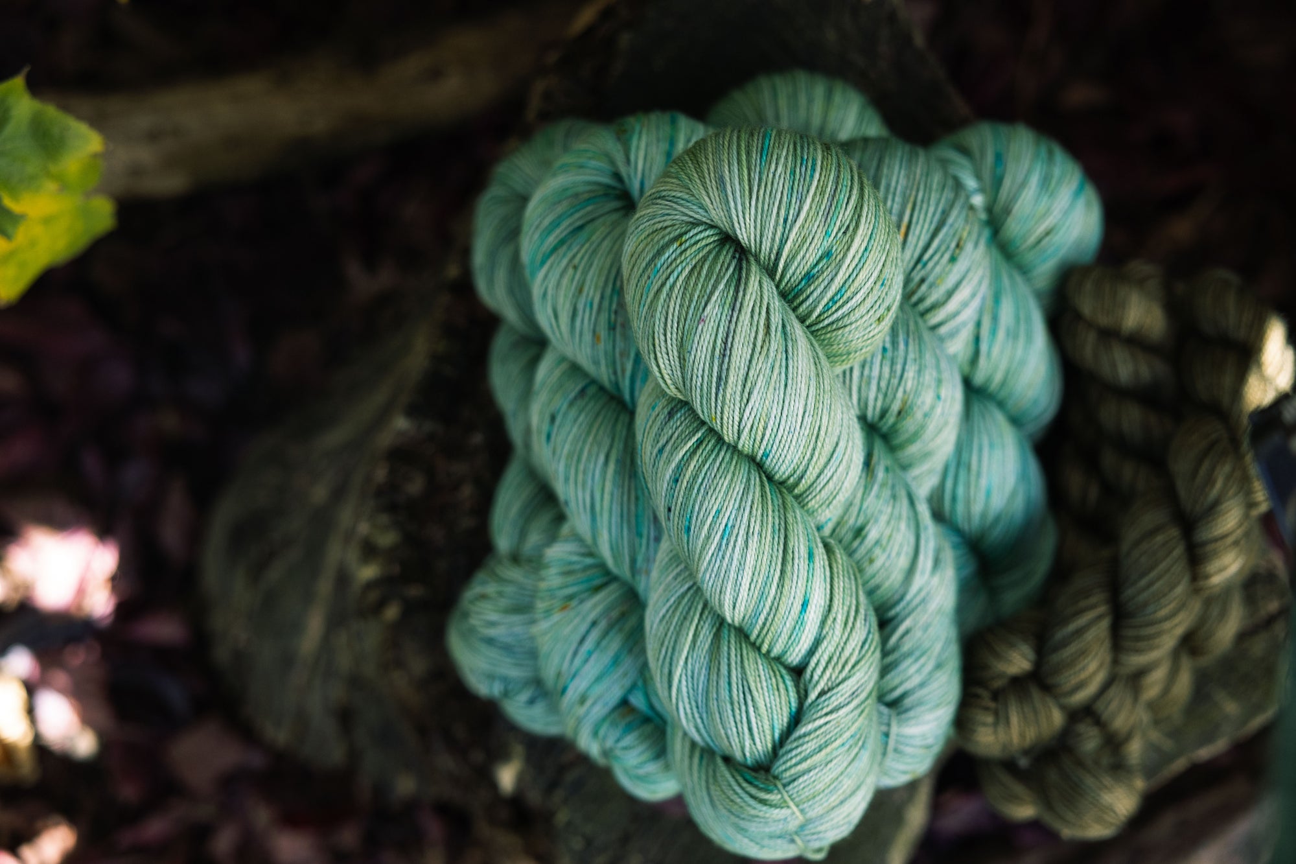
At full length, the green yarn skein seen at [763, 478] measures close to 23.5 centimeters.
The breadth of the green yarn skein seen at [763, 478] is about 7.0 centimeters.
